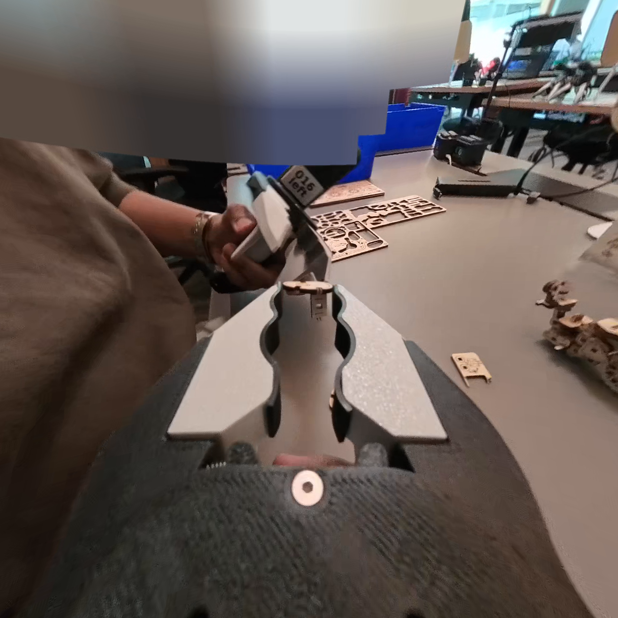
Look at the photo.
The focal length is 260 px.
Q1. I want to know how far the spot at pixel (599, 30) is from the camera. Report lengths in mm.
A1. Close to 3089 millimetres.

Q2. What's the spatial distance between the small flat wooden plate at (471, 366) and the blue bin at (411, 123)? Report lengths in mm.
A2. Close to 866 millimetres.

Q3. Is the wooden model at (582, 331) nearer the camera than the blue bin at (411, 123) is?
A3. Yes

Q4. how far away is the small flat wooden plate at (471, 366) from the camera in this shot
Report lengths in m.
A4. 0.225 metres.

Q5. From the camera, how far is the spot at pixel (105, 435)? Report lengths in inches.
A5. Its depth is about 6.6 inches.

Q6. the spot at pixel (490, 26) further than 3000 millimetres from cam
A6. Yes

